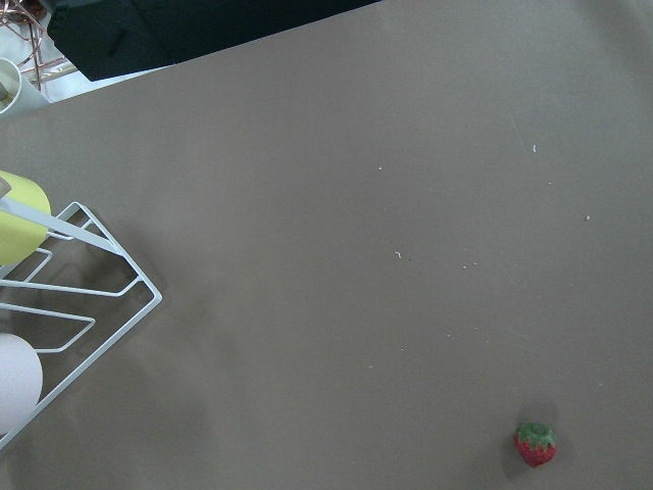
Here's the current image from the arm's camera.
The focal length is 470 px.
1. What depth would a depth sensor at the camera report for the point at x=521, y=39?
about 47.8 centimetres
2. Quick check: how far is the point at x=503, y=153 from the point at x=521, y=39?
about 12.6 centimetres
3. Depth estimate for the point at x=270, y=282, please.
about 44.3 centimetres
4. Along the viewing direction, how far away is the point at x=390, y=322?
about 42.7 centimetres
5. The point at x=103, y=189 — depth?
about 47.7 centimetres
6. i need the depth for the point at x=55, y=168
about 48.6 centimetres
